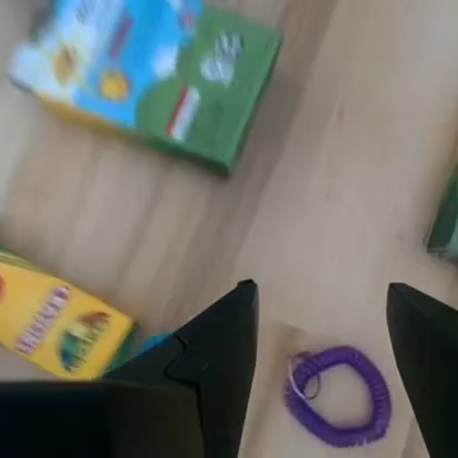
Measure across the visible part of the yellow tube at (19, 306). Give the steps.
Actual size ≈ 3.4 cm
Endpoints: (0, 342), (39, 269)
Apparent size = √((39 − 0)² + (342 − 269)²) = 83 px
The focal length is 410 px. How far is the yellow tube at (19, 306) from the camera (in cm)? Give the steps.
Depth = focal length × actual size ÷ apparent size = 410 × 3.4 ÷ 83 = 16.8 cm
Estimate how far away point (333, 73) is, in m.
0.232
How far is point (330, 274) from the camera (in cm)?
21.6
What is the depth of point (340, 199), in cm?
22.3
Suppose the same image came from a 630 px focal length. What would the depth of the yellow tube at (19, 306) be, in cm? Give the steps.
Depth = focal length × actual size ÷ apparent size = 630 × 3.4 ÷ 83 = 25.8 cm
